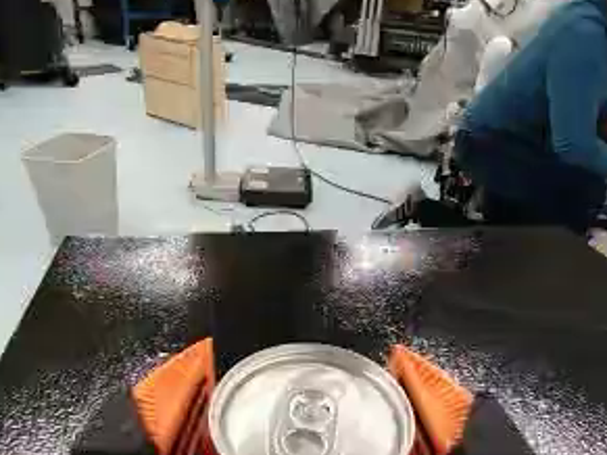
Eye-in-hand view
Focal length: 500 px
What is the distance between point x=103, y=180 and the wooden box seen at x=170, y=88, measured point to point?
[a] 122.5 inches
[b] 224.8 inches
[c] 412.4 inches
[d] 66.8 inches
d

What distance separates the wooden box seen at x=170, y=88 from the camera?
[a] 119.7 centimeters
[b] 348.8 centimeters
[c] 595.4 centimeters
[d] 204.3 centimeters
b

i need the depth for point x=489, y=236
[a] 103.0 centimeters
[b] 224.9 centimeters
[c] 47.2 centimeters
c

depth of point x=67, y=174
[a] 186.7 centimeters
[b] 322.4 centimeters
a

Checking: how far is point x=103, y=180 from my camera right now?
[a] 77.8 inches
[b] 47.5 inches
a

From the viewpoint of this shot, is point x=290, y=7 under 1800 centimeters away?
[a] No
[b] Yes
b

